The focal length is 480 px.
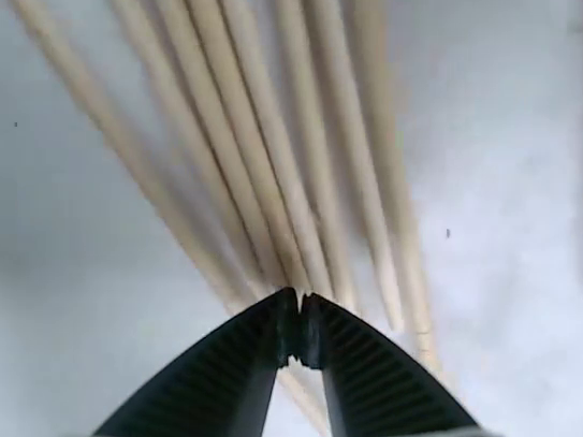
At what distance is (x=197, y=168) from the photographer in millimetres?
129

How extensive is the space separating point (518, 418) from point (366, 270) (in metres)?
0.09

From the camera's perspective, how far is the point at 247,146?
0.405 ft

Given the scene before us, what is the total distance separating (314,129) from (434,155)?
3.3cm

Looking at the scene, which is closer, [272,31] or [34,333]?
[272,31]

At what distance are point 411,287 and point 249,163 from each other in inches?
2.43

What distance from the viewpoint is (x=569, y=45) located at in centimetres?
11.7

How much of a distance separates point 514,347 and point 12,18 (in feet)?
0.56

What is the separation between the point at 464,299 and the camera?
0.15 meters

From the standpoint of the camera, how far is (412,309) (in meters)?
0.15

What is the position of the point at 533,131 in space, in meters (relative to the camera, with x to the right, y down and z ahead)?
(0.063, -0.023, 0.125)

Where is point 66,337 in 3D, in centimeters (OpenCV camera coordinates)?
(-6.8, 3.6, 15.1)

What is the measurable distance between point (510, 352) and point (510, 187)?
6.2cm

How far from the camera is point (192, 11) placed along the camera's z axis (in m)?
0.11

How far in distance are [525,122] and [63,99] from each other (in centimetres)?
11.6

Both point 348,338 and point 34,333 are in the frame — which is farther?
point 34,333

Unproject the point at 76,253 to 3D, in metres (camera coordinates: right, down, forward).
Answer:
(-0.060, 0.010, 0.140)

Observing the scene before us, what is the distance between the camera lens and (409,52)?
116mm

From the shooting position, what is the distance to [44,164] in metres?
0.13

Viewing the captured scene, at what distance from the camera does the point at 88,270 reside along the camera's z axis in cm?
14.2
